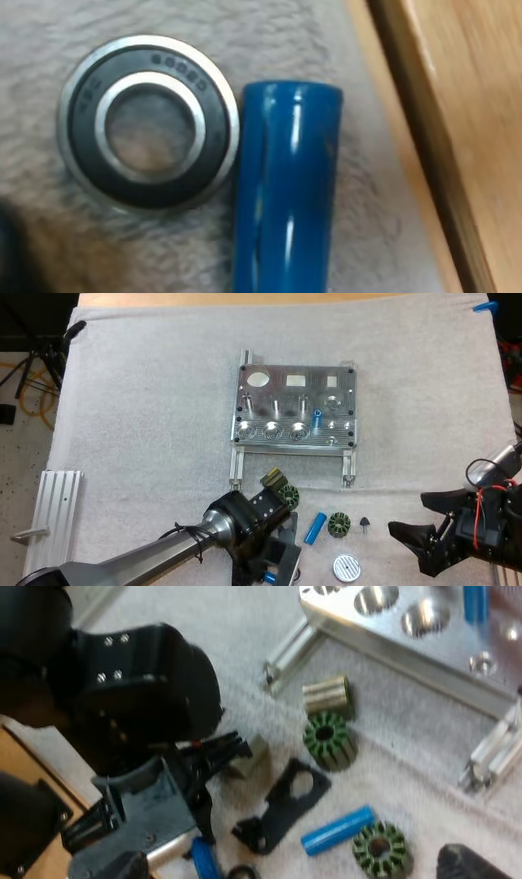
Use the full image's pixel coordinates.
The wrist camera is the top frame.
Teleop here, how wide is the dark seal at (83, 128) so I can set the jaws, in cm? roughly 3.0 centimeters
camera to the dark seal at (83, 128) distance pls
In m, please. 0.100 meters from the camera.
